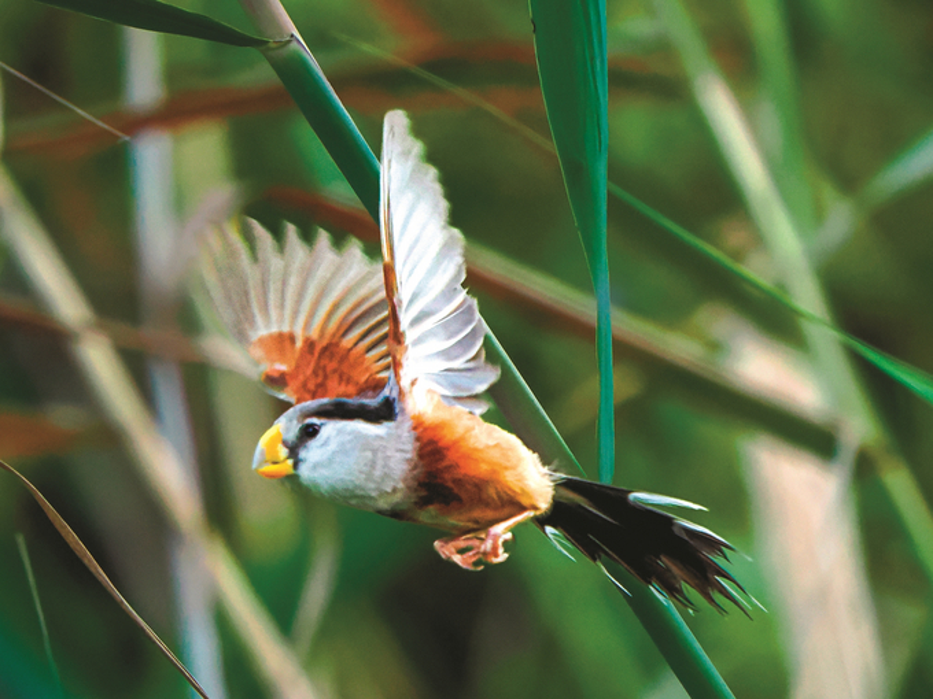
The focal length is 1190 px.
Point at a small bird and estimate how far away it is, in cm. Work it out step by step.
Location: (421, 391)
Opposite edges: (216, 226), (738, 605)
Size in the image = √((738 - 216)² + (605 - 226)²) = 645 px
Physical size ≈ 18.0 cm
Distance = focal length · physical size / size in the image = 1190 · 18.0 / 645 = 33.2 cm
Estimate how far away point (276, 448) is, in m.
0.316
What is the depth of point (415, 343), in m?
0.316
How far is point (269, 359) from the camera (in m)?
0.399
